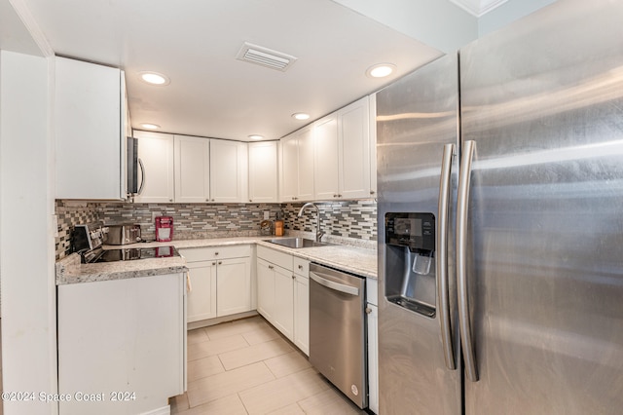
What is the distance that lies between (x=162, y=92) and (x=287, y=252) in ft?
5.41

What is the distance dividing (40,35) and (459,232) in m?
2.13

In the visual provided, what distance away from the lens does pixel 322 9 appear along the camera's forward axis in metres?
1.28

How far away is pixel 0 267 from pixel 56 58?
46.3 inches

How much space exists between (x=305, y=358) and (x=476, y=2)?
2.85m

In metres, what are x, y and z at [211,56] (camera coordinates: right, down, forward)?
(-0.59, -0.89, 1.66)

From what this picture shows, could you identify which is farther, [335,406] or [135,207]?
[135,207]

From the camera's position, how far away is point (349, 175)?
7.77 ft

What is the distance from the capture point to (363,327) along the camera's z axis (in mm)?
1688

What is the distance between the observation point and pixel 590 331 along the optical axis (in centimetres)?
73

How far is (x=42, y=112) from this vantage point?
1.48 metres

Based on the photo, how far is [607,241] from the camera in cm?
71

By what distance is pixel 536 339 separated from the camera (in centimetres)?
83

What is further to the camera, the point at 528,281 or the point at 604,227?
the point at 528,281

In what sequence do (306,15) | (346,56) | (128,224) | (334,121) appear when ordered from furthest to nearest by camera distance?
(128,224) → (334,121) → (346,56) → (306,15)

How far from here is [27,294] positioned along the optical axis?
1.42 m

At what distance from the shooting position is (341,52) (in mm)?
1619

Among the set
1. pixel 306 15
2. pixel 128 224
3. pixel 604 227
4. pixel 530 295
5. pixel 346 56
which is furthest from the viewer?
pixel 128 224

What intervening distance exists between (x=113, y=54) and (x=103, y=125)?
42 cm

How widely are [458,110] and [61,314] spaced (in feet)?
7.20

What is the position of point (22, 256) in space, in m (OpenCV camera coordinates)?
(-1.46, 0.25, 1.42)

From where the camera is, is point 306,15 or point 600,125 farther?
point 306,15

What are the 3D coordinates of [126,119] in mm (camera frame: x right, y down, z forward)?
(-1231, -585, 1869)
